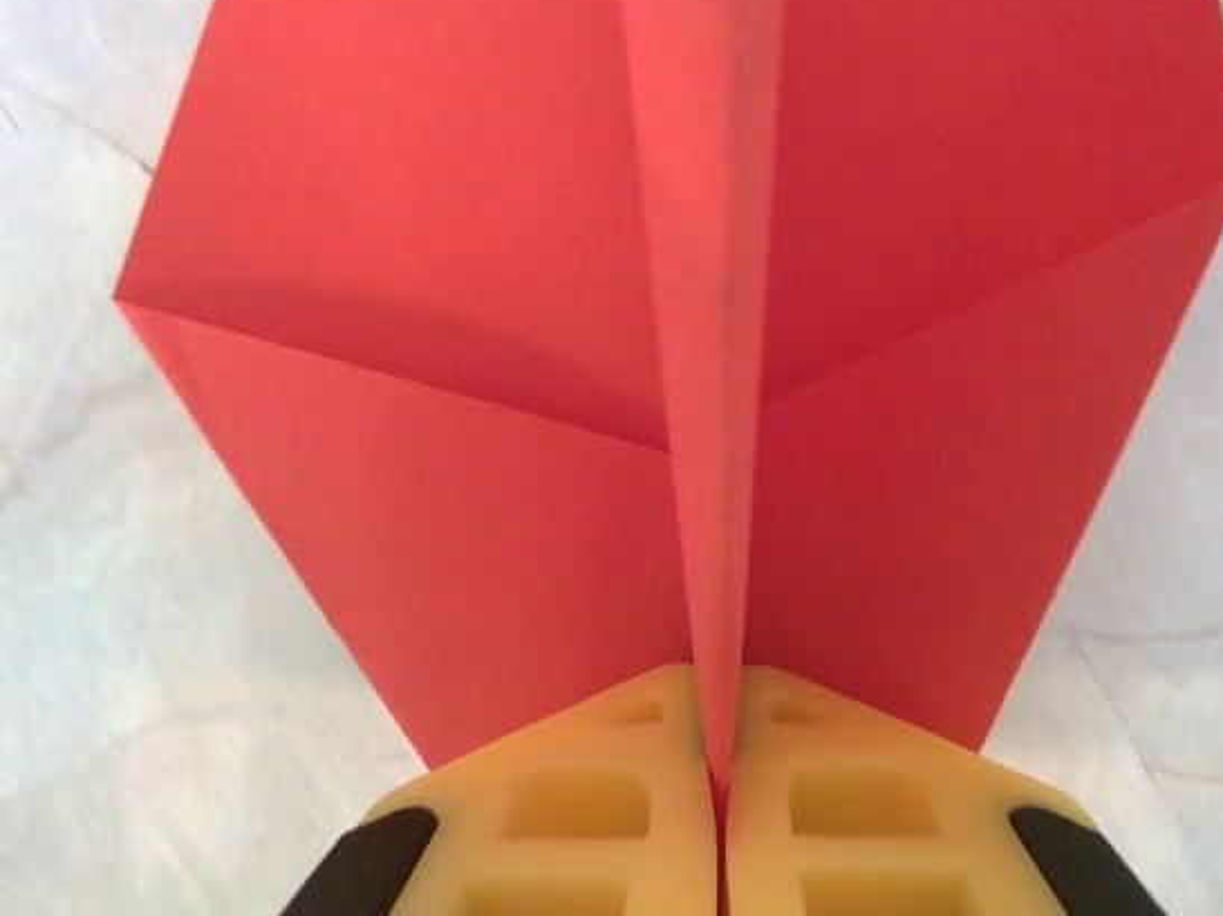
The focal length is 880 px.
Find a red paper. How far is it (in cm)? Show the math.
Pixel: (655, 234)
Edge pixels: (128, 311), (1181, 311)
Size in pixels = 1181 − 128 = 1053 px
Physical size ≈ 10.6 cm
Depth = focal length × physical size / size in pixels = 880 × 10.6 / 1053 = 8.9 cm
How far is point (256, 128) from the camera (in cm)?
8.7
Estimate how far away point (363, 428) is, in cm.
8.9
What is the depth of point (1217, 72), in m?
0.081
